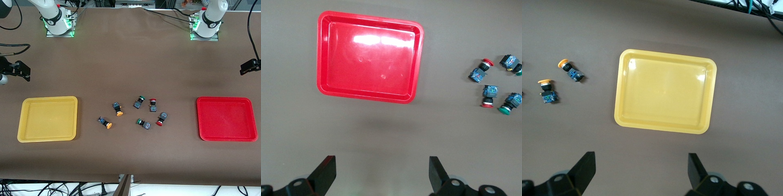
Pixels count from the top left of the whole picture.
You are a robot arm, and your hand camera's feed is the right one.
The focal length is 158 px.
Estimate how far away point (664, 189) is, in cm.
59.3
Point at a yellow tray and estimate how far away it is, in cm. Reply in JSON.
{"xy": [664, 92], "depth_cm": 57.2}
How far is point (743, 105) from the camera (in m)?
0.582
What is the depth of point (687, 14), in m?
0.556
